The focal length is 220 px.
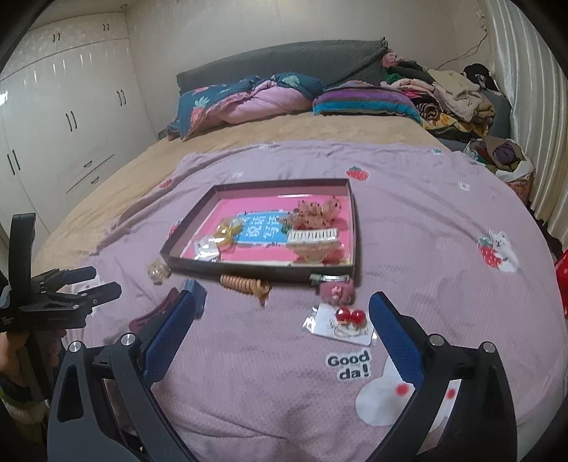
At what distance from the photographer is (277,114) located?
1.23 metres

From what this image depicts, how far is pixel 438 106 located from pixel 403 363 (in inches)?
69.54

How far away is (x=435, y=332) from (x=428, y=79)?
188.3cm

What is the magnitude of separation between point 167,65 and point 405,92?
99.69 inches

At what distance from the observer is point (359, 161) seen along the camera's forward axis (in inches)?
20.81

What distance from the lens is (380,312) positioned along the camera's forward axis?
0.10 metres

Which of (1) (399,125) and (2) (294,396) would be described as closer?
(2) (294,396)

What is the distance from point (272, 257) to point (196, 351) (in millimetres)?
175

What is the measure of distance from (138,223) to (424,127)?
1.68m

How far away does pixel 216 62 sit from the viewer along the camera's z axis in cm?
167.4

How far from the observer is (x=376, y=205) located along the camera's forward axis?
376mm

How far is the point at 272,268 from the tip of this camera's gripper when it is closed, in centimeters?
14.0

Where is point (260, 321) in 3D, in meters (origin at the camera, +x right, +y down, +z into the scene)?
(-0.027, 0.106, 0.248)

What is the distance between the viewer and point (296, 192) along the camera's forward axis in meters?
0.45

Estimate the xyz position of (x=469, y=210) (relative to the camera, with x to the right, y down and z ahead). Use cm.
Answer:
(36.8, -4.5, 30.9)

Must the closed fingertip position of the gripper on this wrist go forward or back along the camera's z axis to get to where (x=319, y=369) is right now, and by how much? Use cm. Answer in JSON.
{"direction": "forward", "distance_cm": 6.2}

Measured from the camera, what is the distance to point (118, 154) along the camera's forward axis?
1887 millimetres

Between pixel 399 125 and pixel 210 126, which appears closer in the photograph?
pixel 399 125

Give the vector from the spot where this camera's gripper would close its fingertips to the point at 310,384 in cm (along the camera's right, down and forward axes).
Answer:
(2.7, 11.6, 5.2)

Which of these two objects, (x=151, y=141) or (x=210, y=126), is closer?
(x=210, y=126)

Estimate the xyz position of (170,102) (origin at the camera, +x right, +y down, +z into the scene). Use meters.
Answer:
(-1.386, -1.619, 2.084)

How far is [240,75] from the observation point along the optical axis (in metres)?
1.69

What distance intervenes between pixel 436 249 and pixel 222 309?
0.33m

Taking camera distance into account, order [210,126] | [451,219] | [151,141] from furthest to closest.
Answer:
[151,141] → [210,126] → [451,219]

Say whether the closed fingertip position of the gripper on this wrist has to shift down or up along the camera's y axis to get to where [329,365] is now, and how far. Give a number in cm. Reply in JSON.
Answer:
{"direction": "down", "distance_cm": 10.0}

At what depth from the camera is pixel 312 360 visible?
20.1 cm

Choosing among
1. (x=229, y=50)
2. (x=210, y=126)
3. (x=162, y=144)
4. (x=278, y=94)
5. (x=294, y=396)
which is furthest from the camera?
(x=229, y=50)
